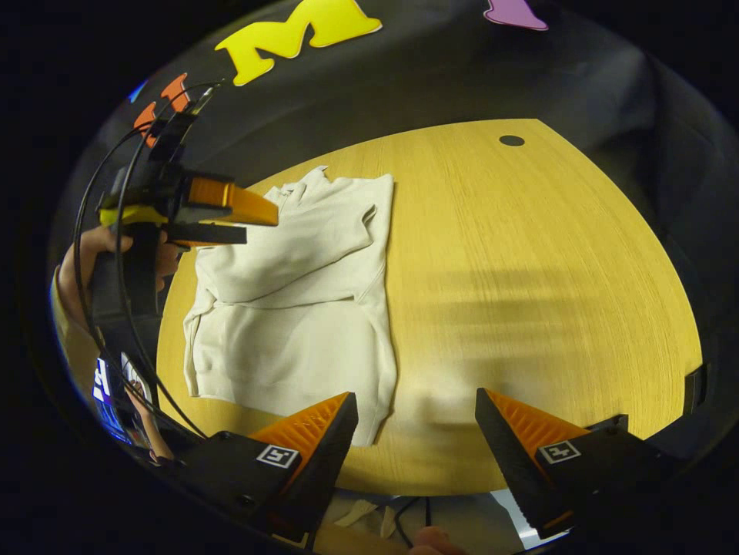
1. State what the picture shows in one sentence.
A fisheye view shows a partly folded cream garment on a wooden table, with black and orange gripper jaws in the foreground and another gripper at the left.
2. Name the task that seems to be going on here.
Folding a garment
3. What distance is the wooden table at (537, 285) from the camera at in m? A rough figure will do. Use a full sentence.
The camera is separated from the wooden table at (537, 285) by 0.23 m.
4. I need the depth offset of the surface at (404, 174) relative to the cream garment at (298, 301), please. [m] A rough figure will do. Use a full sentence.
The difference in camera distance, the surface at (404, 174) minus the cream garment at (298, 301), is 0.09 m.
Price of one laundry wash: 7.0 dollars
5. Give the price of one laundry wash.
7.0 dollars
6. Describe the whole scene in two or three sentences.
A cream long-sleeved garment lies partly folded on the left side of a light wooden table, seen through a wide fisheye lens. Black and orange gripper jaws reach in from the bottom, and a hand holds a similar gripper at the left. Dark fabric hangs behind the table, with colorful letter shapes on it, including a yellow M.
